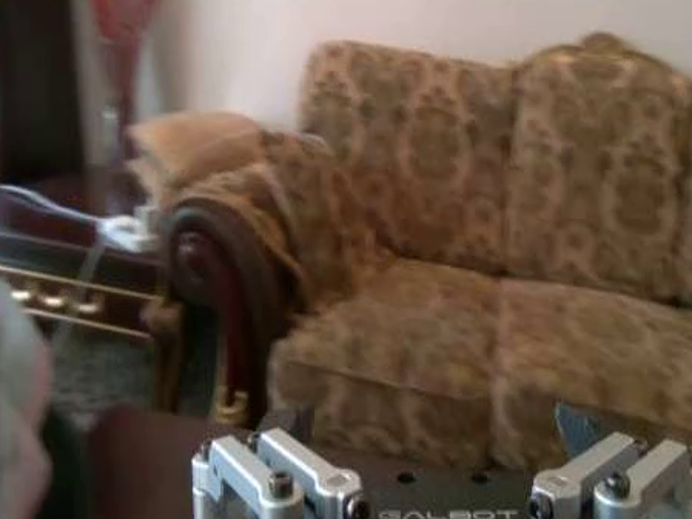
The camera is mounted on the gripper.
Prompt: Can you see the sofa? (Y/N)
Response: Y.

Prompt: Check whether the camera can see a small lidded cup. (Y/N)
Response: N.

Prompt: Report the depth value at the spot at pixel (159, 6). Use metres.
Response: The spot at pixel (159, 6) sits about 2.23 m away.

